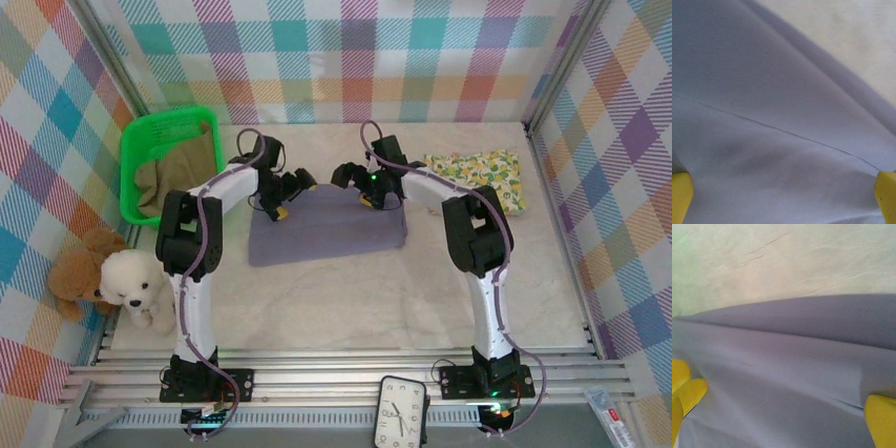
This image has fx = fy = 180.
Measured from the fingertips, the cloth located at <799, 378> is 1.9 inches away.
